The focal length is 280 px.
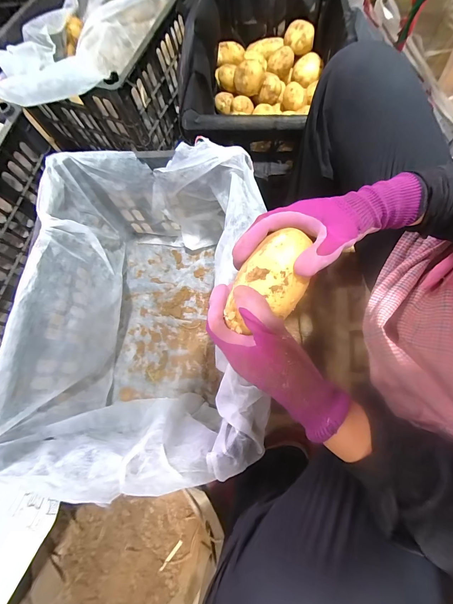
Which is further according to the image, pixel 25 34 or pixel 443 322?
pixel 25 34

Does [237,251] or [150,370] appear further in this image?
[150,370]

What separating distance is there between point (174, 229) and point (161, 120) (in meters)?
0.28

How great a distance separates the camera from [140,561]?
55.7 centimetres

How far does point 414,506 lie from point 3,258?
75.5 cm

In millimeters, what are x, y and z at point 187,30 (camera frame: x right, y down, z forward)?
(-69, -506, 500)

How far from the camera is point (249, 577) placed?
0.752 ft

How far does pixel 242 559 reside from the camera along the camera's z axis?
245mm

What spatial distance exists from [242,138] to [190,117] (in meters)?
0.10

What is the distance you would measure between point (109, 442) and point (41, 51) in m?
0.81

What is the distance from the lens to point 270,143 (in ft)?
1.74

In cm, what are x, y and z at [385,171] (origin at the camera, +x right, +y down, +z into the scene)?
(24.3, -20.1, 38.7)

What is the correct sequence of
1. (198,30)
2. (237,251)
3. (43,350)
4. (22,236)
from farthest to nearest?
1. (22,236)
2. (198,30)
3. (43,350)
4. (237,251)

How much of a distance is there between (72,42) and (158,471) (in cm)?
98.6

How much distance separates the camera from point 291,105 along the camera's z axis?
64.6 cm

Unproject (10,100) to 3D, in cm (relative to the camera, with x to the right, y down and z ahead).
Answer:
(-39.6, -38.0, 54.8)

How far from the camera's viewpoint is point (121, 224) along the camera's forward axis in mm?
686

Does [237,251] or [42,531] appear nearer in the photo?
[237,251]

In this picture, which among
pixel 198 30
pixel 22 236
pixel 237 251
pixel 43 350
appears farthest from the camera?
pixel 22 236

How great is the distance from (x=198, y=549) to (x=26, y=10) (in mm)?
1183

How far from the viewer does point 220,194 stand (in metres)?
0.52

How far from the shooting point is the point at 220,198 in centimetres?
52.6

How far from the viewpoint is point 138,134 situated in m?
0.65
